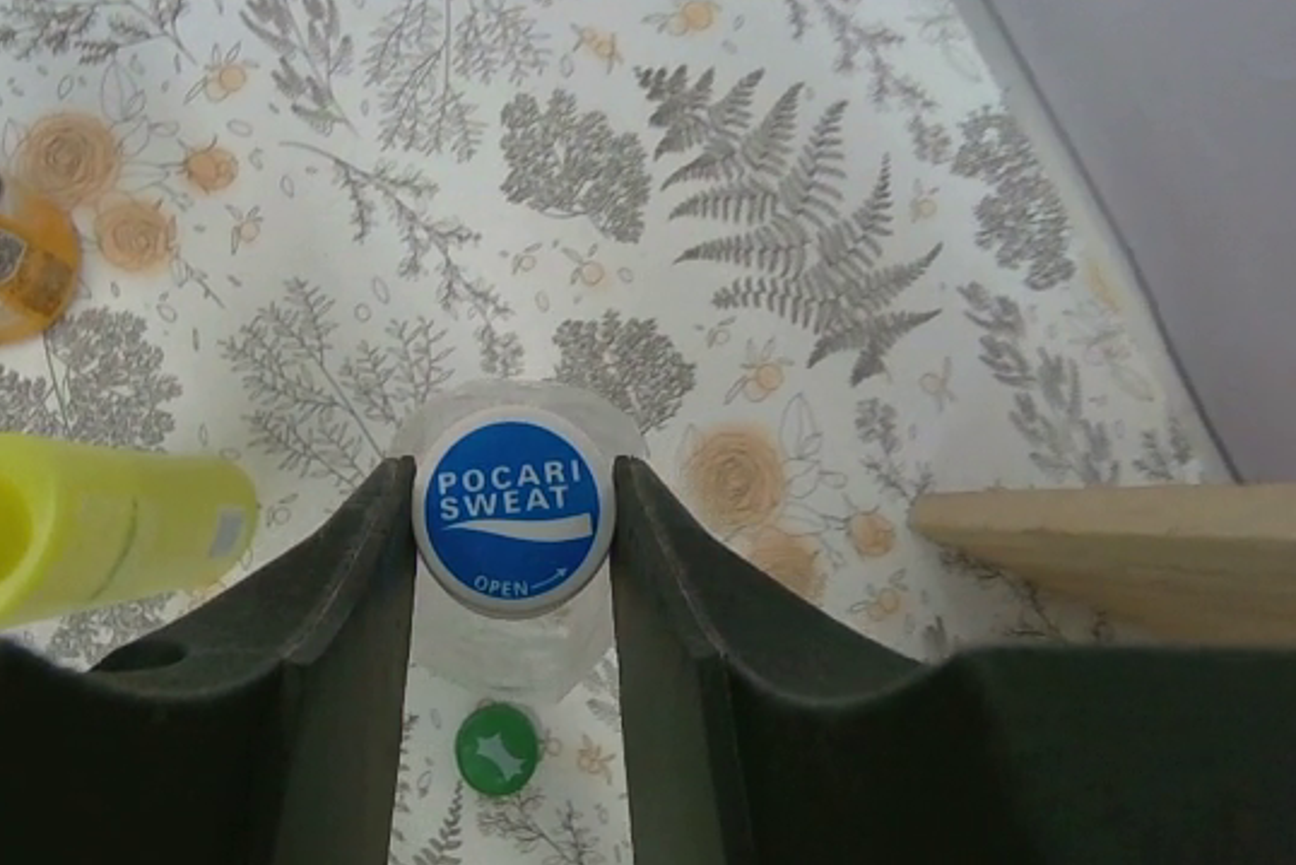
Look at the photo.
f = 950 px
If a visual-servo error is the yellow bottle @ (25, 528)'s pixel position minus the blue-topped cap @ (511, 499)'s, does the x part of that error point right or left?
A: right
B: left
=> B
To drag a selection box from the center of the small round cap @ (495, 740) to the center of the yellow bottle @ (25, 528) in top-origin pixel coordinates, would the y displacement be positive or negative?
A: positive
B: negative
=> B
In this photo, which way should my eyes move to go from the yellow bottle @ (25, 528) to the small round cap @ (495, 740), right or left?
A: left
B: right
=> B
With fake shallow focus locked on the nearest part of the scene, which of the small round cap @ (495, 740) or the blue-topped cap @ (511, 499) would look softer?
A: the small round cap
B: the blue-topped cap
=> A
